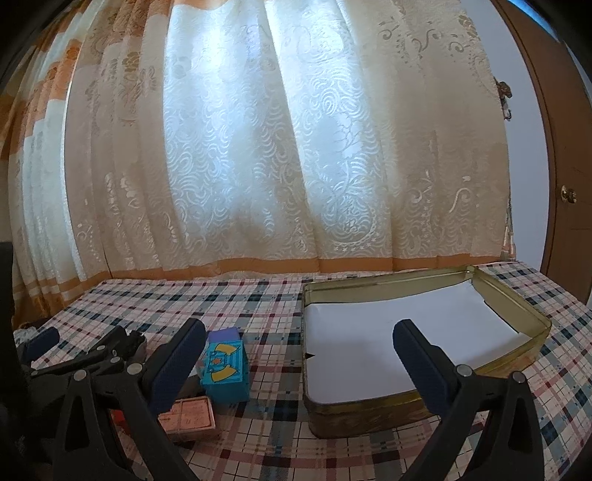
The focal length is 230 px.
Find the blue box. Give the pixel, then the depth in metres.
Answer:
(224, 370), 0.187 metres

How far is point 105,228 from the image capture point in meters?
0.45

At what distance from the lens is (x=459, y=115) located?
293 mm

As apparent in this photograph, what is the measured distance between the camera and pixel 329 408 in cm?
12.5

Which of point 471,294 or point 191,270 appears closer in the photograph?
point 471,294

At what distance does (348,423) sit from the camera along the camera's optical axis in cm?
12.9

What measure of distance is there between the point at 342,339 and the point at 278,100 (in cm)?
38.1

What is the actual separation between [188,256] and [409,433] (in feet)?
1.59

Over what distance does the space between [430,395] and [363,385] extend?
141 mm

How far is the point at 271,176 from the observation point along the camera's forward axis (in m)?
0.38

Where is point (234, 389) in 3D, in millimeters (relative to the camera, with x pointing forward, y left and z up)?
(175, 58, -122)

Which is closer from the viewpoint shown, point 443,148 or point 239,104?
point 443,148

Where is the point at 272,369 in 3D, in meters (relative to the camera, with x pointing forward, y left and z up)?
(0.226, 0.029, -0.125)

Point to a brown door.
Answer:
[566, 185]

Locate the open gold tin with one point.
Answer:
[533, 352]

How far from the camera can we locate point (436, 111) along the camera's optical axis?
30.2 cm

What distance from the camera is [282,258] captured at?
17.59 inches

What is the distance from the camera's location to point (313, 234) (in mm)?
432

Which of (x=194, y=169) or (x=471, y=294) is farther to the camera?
(x=194, y=169)

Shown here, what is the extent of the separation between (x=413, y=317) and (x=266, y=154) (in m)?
0.35
